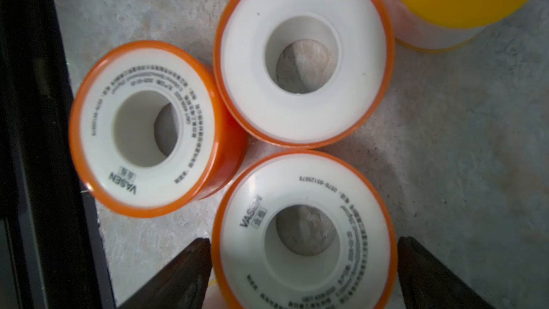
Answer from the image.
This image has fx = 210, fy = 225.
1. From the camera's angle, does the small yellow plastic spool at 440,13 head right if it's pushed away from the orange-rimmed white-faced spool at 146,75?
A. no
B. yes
B.
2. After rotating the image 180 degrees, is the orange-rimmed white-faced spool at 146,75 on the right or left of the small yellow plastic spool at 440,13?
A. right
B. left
A.
